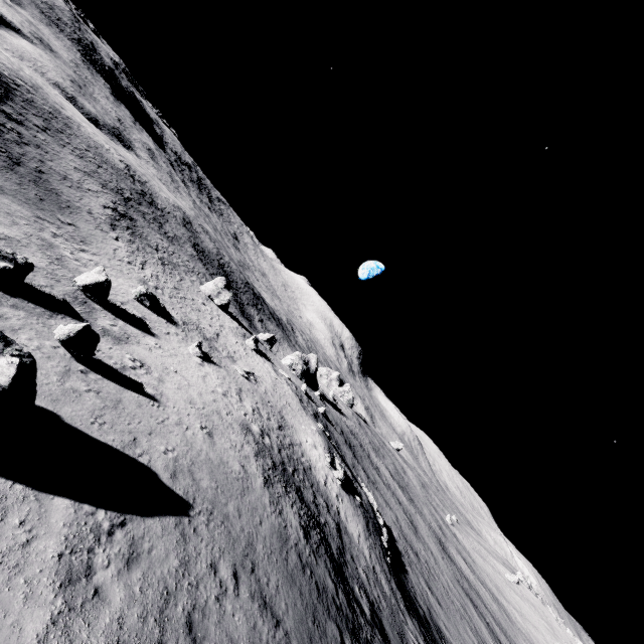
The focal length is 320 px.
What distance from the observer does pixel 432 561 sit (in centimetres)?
5747

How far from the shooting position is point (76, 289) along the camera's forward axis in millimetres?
23078

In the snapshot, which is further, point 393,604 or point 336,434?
point 336,434

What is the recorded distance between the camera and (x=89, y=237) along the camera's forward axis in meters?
37.3

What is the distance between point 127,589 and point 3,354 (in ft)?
21.3

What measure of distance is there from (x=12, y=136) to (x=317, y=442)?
160 feet

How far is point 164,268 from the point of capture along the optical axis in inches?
2014

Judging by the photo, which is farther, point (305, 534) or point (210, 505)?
point (305, 534)

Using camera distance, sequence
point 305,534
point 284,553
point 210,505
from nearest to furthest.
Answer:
1. point 210,505
2. point 284,553
3. point 305,534

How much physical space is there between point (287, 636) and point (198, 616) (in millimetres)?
4105

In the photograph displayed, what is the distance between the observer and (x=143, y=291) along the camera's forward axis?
3127cm

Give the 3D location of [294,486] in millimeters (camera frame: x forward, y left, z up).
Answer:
(22766, 1956, -11632)

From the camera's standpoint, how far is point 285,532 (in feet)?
54.0

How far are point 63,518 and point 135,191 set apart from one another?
72.9 metres

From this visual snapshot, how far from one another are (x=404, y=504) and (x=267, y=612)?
241ft

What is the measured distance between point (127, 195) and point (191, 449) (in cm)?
6133

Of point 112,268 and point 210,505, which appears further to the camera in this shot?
point 112,268

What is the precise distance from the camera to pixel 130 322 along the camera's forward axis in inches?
1003

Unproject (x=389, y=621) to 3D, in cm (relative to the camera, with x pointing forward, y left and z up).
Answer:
(2100, -443, -1952)

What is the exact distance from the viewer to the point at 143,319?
93.8 feet

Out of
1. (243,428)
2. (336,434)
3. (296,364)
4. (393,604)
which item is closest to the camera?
(243,428)

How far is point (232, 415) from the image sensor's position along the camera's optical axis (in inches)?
934

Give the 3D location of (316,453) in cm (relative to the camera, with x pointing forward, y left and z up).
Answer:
(3416, 59, -1393)
